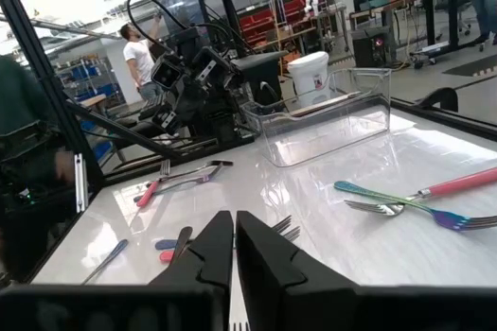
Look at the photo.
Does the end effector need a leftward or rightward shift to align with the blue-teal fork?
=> Right.
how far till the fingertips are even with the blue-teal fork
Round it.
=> 7 inches.
